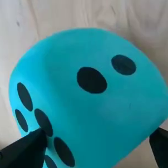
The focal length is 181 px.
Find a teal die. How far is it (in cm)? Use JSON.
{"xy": [88, 103], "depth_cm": 8.0}
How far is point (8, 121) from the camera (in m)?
0.255
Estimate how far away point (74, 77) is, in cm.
8.4
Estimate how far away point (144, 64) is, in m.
0.096
